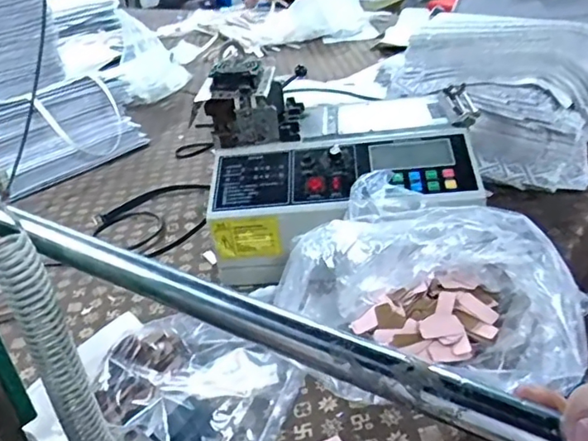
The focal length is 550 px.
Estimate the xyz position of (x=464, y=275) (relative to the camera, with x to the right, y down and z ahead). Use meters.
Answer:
(0.235, 0.076, 0.760)

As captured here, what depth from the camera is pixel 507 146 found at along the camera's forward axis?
3.213 feet

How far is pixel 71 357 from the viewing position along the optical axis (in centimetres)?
34.4

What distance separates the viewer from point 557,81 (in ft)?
3.07

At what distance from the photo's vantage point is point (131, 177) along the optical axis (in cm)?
121.0

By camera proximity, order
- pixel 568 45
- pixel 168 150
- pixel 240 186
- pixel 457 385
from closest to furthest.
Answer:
pixel 457 385, pixel 240 186, pixel 568 45, pixel 168 150

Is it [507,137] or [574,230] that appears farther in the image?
[507,137]

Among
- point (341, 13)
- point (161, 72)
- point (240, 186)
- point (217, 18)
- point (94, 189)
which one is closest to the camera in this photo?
point (240, 186)

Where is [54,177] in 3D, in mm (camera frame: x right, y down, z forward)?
(-532, -96, 1200)

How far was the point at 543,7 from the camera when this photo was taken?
1243 mm

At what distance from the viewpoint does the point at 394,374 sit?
25.0 centimetres

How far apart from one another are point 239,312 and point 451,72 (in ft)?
2.73

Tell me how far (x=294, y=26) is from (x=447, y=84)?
1013mm

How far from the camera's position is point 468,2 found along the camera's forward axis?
1.23m

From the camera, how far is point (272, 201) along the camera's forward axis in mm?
806

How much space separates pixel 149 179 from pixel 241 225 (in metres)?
0.48

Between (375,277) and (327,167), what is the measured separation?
0.23 metres

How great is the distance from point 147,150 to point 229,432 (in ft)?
2.80

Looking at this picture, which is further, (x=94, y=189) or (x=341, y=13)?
(x=341, y=13)

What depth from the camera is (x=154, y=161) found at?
1.26 metres

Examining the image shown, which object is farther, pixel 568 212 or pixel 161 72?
pixel 161 72

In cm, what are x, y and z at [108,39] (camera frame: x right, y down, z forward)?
(-79.6, -77.9, 231.1)

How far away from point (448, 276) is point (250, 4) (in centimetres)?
192.7
